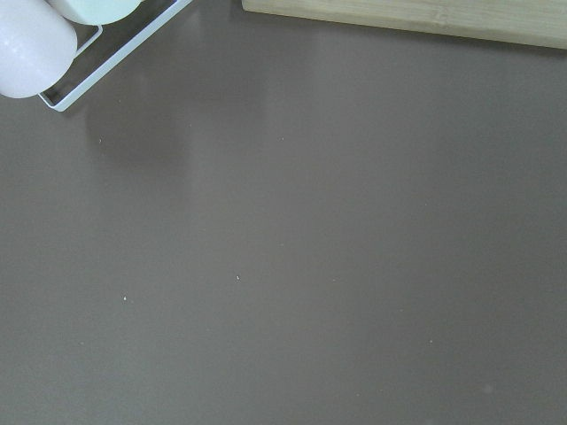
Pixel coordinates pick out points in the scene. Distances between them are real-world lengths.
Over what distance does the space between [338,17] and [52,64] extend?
0.818 feet

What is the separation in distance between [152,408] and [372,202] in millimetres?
289

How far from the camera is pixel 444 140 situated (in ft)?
1.308

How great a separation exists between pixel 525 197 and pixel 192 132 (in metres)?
0.328

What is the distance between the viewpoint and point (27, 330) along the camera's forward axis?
393 millimetres

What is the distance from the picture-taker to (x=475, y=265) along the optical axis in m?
0.398

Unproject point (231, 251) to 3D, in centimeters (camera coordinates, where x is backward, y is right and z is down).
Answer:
(-39.6, -5.0, 3.5)

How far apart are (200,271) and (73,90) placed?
0.209 metres

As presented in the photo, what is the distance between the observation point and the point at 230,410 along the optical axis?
1.295 ft

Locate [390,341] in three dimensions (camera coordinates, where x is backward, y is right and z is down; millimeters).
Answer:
(-397, 102, 122)

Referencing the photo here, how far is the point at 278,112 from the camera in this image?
0.397 meters

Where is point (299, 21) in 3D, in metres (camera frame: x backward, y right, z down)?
(-0.398, 0.015, -0.187)

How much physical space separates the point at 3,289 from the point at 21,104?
178 mm

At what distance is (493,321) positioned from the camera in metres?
0.398

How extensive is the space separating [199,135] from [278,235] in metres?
0.123

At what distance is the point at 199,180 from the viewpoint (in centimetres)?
39.6

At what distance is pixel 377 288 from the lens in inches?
15.63

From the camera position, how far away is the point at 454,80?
0.399m
